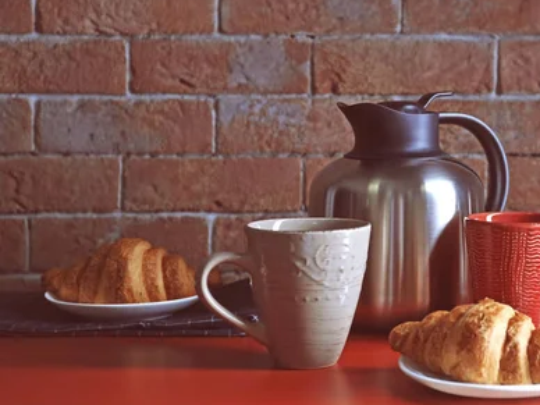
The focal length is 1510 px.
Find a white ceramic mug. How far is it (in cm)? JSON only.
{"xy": [299, 286], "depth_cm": 114.9}
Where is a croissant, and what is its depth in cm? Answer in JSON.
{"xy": [491, 345], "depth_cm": 108.2}
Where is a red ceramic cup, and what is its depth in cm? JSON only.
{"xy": [529, 260], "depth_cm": 121.8}
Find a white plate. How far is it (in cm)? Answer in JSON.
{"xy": [496, 387], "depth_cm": 107.0}
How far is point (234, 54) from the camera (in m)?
1.56
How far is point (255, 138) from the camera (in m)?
1.57
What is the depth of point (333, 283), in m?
1.16
